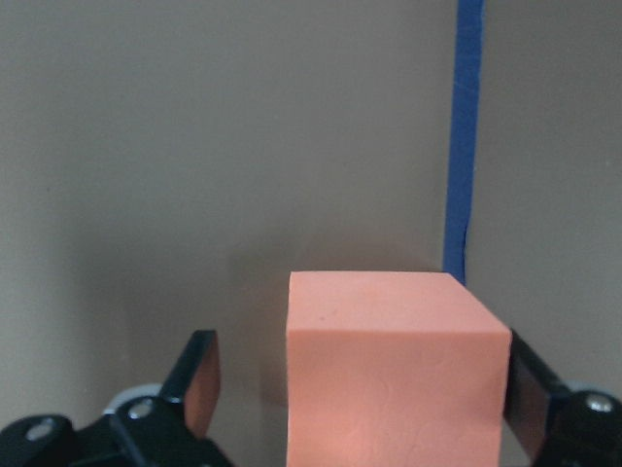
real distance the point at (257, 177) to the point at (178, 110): 38 millimetres.
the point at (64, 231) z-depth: 177 millimetres.
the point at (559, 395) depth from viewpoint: 107 millimetres.
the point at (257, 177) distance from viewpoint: 175 millimetres.
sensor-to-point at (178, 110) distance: 170 millimetres.
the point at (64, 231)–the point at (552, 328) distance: 201 millimetres.
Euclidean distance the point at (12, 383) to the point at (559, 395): 203 millimetres.
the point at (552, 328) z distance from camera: 189 millimetres.
